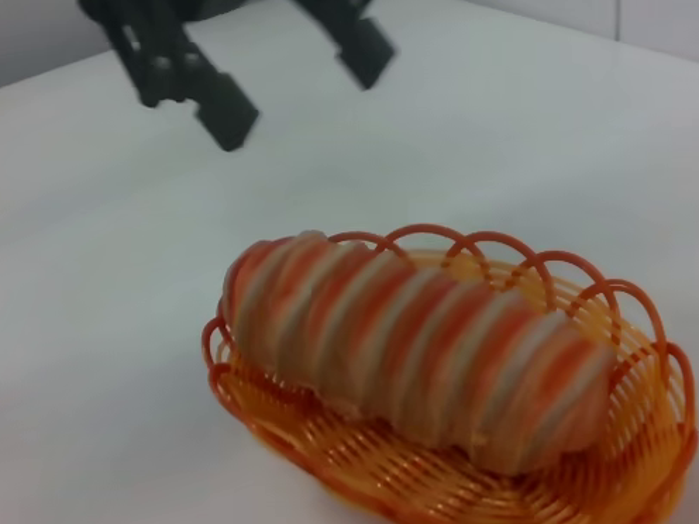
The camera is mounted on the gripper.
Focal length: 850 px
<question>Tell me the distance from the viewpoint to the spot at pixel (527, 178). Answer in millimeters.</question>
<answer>497 mm.</answer>
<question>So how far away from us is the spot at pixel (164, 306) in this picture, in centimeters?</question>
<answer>45.1 cm.</answer>
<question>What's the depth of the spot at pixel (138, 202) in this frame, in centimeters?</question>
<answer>56.4 cm.</answer>
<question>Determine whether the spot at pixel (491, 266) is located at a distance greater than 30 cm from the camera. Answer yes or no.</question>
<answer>Yes.</answer>
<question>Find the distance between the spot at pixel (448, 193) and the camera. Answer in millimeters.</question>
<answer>498 mm.</answer>
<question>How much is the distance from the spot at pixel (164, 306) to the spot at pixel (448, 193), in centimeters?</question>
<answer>17.5 cm.</answer>
